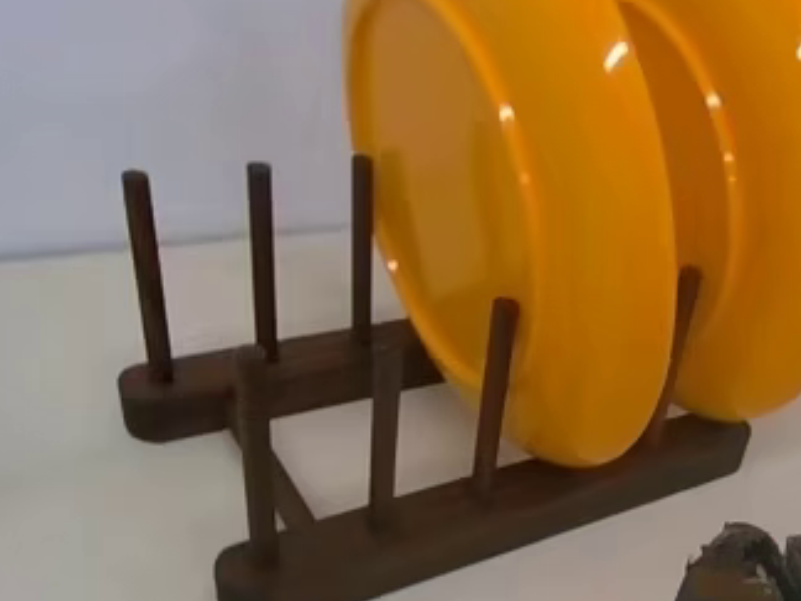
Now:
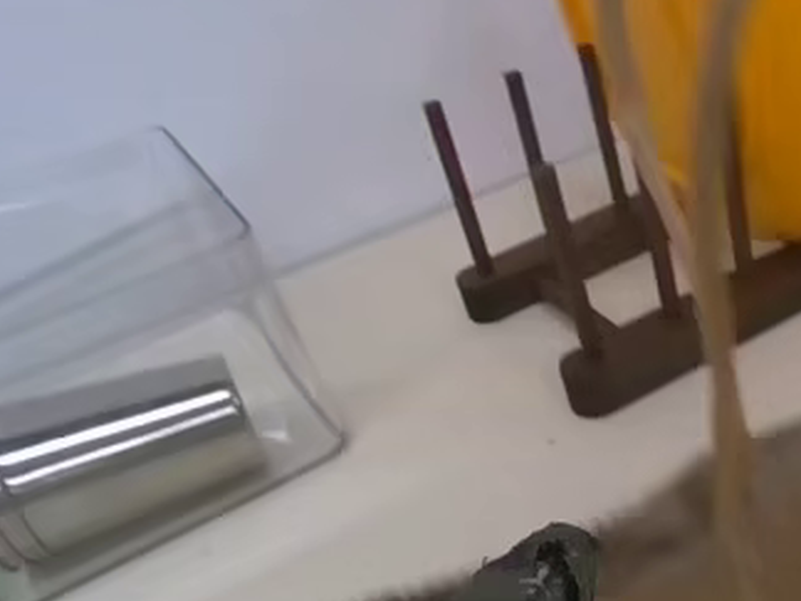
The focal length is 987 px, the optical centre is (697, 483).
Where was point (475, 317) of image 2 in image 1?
[133, 431]
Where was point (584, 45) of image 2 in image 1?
[362, 156]
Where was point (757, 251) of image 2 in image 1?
[503, 459]
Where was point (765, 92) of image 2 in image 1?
[558, 319]
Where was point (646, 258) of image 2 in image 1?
[368, 412]
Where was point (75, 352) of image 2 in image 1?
out of view
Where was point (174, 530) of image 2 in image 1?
out of view
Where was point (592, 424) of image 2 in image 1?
out of view
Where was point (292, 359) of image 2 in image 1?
out of view
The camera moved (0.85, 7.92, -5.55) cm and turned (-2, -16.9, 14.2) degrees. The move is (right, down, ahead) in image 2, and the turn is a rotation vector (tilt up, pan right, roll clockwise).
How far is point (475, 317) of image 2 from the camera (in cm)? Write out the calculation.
Match in image 1: (133, 431)
Lens distortion: small
With the camera's turn undone = (133, 431) rotated by (2, 16.9, -14.2) degrees = (469, 495)
Shift in y = 495 - 317 = 178 px
Pixels from centre = 495 - 483 = 12 px
Depth = (focal length * move down - pixels from centre * move ahead) / shift = (987 * 7.92 - 12 * (-5.55)) / 178 = (7817.04 - (-66.6)) / 178 = 7883.64 / 178 = 44.3 cm
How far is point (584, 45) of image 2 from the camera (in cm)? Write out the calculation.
Match in image 1: (362, 156)
Lens distortion: small
With the camera's turn undone = (362, 156) rotated by (2, 16.9, -14.2) degrees = (591, 192)
Shift in y = 192 - 45 = 147 px
Pixels from centre = 192 - 483 = -291 px
Depth = (focal length * move down - pixels from centre * move ahead) / shift = (987 * 7.92 - (-291) * (-5.55)) / 147 = (7817.04 - 1615.05) / 147 = 6201.99 / 147 = 42.2 cm
